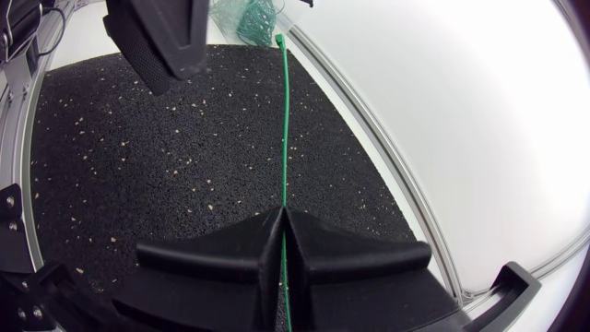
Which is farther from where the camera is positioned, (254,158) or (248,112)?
(248,112)

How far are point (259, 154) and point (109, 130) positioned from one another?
0.218m

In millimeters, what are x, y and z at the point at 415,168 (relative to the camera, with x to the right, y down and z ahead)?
(347, 34, 489)

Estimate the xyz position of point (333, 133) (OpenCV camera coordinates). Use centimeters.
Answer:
(9.6, -4.6, 42.1)

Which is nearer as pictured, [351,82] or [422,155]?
[422,155]

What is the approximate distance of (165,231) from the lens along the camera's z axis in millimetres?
186

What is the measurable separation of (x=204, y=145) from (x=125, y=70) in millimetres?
196

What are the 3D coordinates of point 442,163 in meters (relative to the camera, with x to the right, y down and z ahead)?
(0.399, 0.021, 0.431)

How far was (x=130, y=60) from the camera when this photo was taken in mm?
97

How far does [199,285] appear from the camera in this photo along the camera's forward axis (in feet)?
0.114

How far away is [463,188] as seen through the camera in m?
0.393

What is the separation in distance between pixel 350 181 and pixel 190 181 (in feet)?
0.902

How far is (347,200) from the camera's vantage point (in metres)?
0.345

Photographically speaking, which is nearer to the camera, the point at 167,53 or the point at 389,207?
the point at 167,53

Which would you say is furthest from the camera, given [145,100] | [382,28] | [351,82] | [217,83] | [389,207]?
[351,82]

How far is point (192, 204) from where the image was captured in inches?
8.56

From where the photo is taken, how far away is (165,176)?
0.215 meters

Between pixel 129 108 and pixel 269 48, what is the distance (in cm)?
37.1

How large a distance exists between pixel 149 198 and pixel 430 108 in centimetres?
58.2

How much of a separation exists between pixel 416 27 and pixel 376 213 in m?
0.460

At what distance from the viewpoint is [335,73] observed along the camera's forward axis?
21.51 inches

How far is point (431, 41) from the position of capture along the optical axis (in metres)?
0.362

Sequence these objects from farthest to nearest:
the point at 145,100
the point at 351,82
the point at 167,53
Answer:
1. the point at 351,82
2. the point at 145,100
3. the point at 167,53
